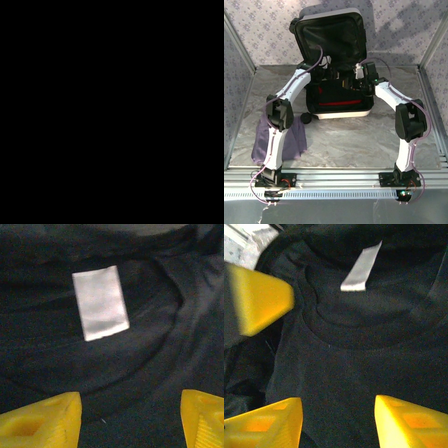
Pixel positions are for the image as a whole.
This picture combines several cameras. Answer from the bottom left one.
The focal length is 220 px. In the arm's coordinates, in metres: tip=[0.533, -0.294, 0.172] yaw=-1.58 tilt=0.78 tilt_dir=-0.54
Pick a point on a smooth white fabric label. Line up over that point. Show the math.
Smooth white fabric label: at (100, 302)
Spot straight below the gripper: (88, 389)
Offset right in the image ≈ 0.003 m
Offset up in the image ≈ 0.058 m
Image right, in the arm's axes = (cos(yaw), sin(yaw)) = (cos(-1.58), sin(-1.58)) = (-0.009, -1.000)
Image up, in the arm's axes = (-sin(yaw), cos(yaw)) = (1.000, -0.009)
Move = offset right × image right + offset up × image up = 0.003 × (-0.009, -1.000) + 0.058 × (1.000, -0.009) = (0.058, -0.004) m
New position = tip + move = (0.533, -0.294) + (0.058, -0.004) = (0.591, -0.298) m
Distance to move = √(0.058² + (-0.004)²) = 0.058 m
Lined up to begin with (within 0.02 m)? 0.058 ≥ 0.02, so no
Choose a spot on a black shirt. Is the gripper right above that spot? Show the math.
Black shirt: at (185, 353)
Spot straight below the gripper: (88, 389)
Offset right in the image ≈ 0.084 m
Offset up in the image ≈ 0.026 m
Image right, in the arm's axes = (cos(yaw), sin(yaw)) = (cos(-1.58), sin(-1.58)) = (-0.009, -1.000)
Image up, in the arm's axes = (-sin(yaw), cos(yaw)) = (1.000, -0.009)
Move = offset right × image right + offset up × image up = 0.084 × (-0.009, -1.000) + 0.026 × (1.000, -0.009) = (0.025, -0.084) m
New position = tip + move = (0.533, -0.294) + (0.025, -0.084) = (0.558, -0.378) m
Distance to move = √(0.025² + (-0.084)²) = 0.088 m
Lined up (within 0.02 m)? 0.088 ≥ 0.02, so no
